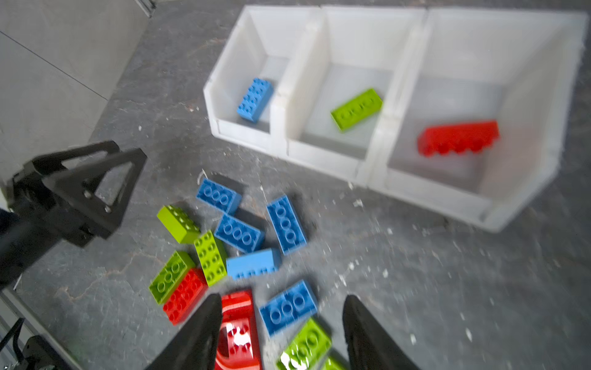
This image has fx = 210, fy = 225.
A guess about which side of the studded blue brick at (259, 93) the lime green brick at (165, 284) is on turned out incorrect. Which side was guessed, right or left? right
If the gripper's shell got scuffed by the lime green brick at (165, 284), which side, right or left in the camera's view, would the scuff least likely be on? right
